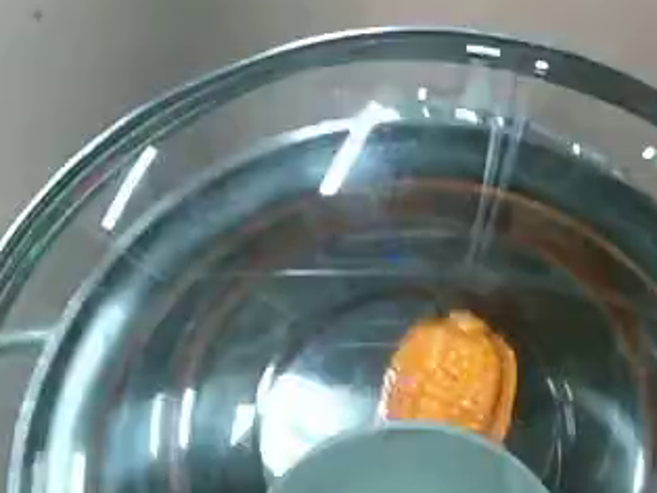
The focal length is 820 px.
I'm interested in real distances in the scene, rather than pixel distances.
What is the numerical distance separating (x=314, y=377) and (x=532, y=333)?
0.080 meters

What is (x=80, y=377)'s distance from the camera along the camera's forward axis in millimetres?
232

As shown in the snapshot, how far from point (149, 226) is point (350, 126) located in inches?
2.37

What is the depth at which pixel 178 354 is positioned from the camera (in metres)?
0.257

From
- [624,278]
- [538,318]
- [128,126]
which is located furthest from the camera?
[538,318]

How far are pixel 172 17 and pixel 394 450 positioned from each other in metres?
0.280

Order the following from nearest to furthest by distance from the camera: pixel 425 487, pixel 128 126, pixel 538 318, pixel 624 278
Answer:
pixel 425 487 < pixel 128 126 < pixel 624 278 < pixel 538 318

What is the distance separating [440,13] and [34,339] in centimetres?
23.7

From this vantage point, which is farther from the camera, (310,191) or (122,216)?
(310,191)

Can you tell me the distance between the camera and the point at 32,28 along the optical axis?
0.393 meters

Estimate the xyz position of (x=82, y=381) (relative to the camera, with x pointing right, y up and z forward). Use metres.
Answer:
(-0.066, -0.037, 0.233)

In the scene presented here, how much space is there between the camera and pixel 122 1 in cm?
38.9

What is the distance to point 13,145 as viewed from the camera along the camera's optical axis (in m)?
0.392

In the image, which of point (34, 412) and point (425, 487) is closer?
point (425, 487)

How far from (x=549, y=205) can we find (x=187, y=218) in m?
0.103

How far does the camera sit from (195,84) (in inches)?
8.46

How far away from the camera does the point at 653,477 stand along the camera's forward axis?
239 mm

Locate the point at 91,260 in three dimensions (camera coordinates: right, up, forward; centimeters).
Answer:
(-6.1, -0.4, 22.2)

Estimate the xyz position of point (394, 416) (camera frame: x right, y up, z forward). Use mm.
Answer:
(23, -59, 278)

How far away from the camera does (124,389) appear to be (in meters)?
0.245

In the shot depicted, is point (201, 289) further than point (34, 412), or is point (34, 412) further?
point (201, 289)

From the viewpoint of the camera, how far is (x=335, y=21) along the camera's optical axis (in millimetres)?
379

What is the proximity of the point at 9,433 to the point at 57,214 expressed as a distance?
0.196ft
